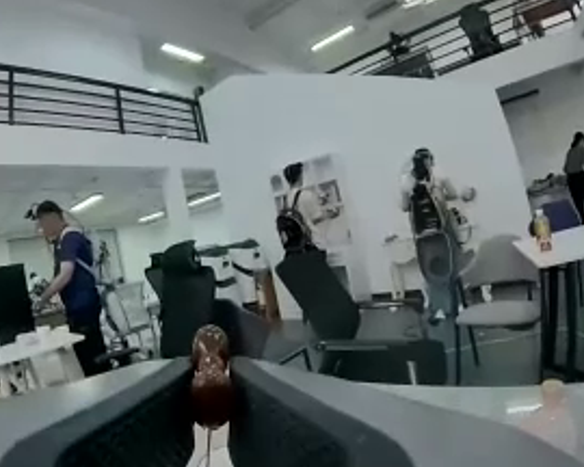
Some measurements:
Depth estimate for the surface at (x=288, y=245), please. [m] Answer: Roughly 3.11 m.
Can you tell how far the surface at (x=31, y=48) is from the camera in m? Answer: Roughly 2.88 m.
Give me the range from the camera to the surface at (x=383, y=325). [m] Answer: Roughly 3.00 m.
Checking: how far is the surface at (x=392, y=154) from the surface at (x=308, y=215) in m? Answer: Roughly 1.15 m.
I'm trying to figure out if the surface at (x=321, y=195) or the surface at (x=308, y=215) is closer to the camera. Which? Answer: The surface at (x=308, y=215).
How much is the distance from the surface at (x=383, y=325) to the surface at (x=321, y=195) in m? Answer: Roughly 1.55 m.
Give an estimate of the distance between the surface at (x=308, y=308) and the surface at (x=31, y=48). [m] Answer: Roughly 4.47 m.
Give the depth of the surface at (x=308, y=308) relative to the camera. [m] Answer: Roughly 1.27 m.
